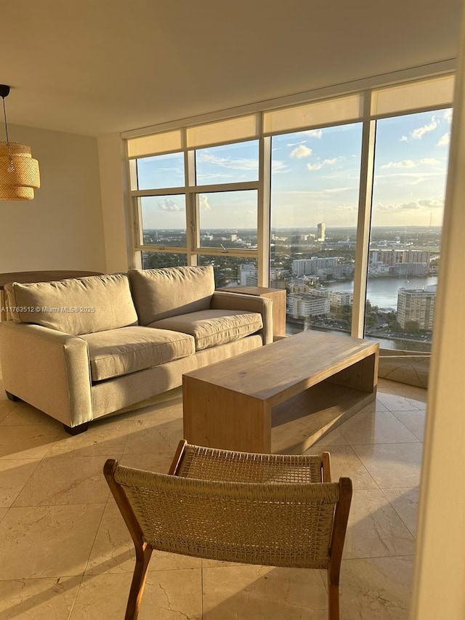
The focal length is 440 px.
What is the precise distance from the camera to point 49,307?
2.94 m

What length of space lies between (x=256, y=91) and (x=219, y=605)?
3.98 meters

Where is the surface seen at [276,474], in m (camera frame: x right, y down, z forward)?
(0.15, 0.56, 1.49)

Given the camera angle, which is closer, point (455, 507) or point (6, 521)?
point (455, 507)

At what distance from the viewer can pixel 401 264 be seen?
379 cm

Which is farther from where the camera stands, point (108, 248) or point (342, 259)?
point (108, 248)

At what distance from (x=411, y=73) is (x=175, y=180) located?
297 centimetres

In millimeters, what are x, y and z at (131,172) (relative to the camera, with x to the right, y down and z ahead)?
(-1357, -1852, 5953)

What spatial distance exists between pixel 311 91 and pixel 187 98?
46.2 inches

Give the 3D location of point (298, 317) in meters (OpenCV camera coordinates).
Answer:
(0.69, 0.08, 4.59)

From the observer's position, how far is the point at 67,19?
2594 millimetres

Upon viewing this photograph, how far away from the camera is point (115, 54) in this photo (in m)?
3.11

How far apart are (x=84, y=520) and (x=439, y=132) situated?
3.59 meters

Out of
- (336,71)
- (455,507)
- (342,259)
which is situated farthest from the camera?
(342,259)

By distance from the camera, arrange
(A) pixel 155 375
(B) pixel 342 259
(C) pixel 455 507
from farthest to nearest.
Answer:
(B) pixel 342 259 → (A) pixel 155 375 → (C) pixel 455 507

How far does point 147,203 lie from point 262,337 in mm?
2976

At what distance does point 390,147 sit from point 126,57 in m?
2.22

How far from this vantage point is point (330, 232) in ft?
13.8

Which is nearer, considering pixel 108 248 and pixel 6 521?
pixel 6 521

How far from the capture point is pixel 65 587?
1544 millimetres

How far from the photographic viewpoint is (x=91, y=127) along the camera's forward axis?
18.1ft

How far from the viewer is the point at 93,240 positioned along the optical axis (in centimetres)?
622

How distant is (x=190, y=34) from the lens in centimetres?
280
